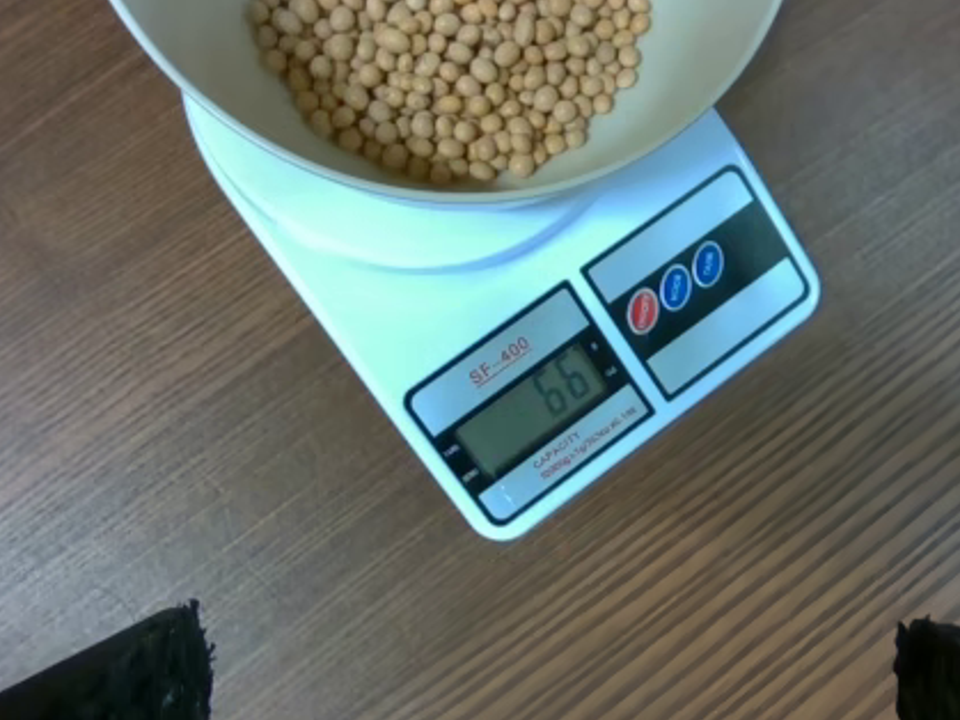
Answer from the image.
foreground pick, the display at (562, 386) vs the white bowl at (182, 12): the white bowl
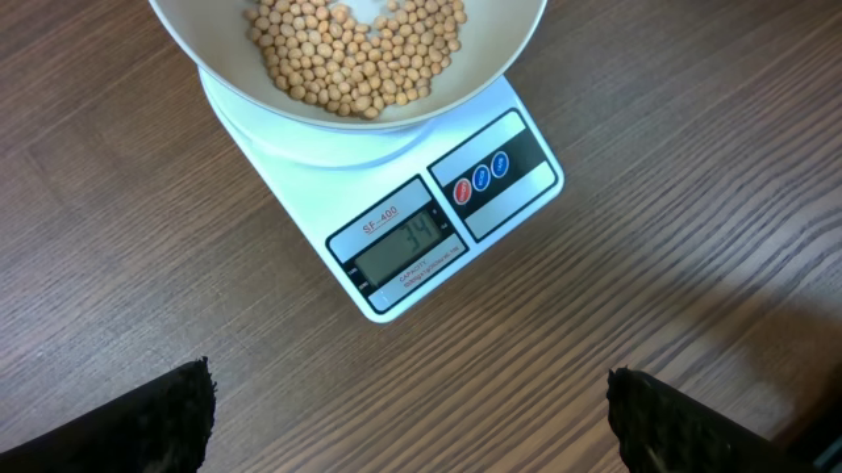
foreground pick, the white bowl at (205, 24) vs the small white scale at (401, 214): the white bowl
